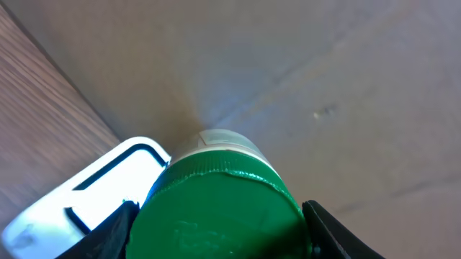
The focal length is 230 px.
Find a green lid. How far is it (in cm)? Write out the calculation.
Pixel: (220, 212)
Opposite edges: (144, 204), (296, 204)
Span in pixels = 296 − 144 = 152 px
Physical span ≈ 5.0 cm
Depth = focal length × physical span ÷ span in pixels = 230 × 5.0 ÷ 152 = 7.6 cm
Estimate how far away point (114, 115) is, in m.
0.31
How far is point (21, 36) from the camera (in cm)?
28.4
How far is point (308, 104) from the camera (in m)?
0.21
